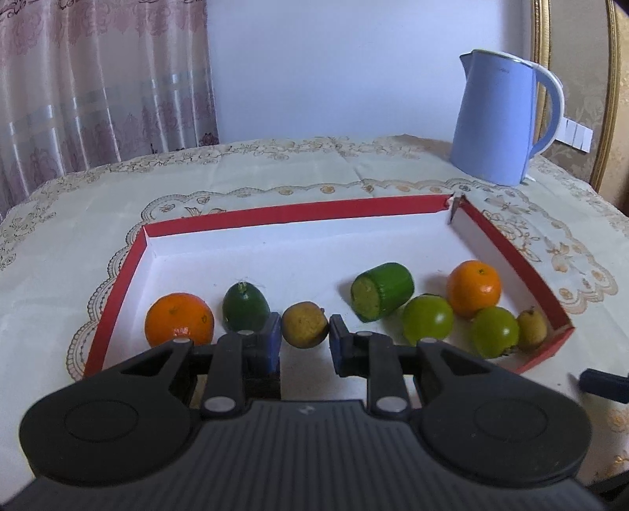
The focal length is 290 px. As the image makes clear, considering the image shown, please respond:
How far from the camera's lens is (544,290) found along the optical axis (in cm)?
16.9

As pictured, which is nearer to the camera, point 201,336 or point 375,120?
point 201,336

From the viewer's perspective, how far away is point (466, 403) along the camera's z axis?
5.4 cm

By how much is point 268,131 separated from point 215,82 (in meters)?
0.326

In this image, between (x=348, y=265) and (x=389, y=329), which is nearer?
(x=389, y=329)

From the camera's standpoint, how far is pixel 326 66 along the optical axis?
928 millimetres

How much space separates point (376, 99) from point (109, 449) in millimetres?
1139

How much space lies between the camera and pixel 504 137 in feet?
1.234

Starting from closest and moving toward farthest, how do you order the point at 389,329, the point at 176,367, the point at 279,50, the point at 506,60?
1. the point at 176,367
2. the point at 389,329
3. the point at 506,60
4. the point at 279,50

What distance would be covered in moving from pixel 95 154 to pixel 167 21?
571 millimetres

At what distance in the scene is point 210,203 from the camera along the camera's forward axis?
1.108 ft

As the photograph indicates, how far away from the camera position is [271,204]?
33.1 cm

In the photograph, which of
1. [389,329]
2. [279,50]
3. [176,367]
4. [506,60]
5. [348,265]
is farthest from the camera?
[279,50]

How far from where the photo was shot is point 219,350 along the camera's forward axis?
86 millimetres

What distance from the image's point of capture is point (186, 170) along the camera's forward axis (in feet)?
1.396

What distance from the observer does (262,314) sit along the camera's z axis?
0.547ft

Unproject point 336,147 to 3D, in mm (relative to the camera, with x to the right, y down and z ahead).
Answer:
(56, -188, 514)

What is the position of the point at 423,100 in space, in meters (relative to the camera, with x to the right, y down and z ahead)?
(0.432, -0.549, 0.914)

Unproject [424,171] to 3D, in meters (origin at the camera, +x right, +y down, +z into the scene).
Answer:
(0.190, -0.125, 0.431)

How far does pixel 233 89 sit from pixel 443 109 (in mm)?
838

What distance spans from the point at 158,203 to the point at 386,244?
0.286m

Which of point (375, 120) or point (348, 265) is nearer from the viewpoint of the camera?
point (348, 265)

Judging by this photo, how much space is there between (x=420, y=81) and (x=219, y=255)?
3.289 feet
